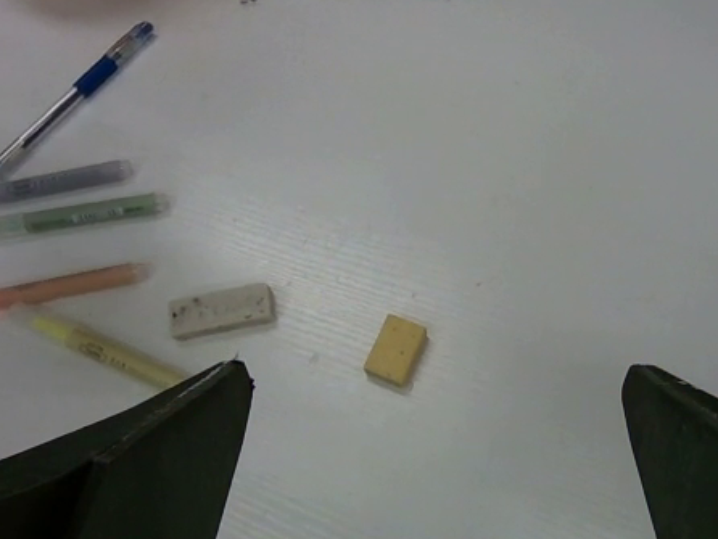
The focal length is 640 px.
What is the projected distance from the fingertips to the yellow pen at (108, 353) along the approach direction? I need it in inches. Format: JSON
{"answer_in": 4.2}

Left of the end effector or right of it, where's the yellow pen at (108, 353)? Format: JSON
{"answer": "left"}

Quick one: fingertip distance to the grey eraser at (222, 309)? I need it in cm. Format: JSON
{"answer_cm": 21.6}

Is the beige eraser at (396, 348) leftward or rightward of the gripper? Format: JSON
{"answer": "left"}

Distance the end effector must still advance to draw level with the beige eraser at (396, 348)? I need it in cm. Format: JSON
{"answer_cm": 10.7}

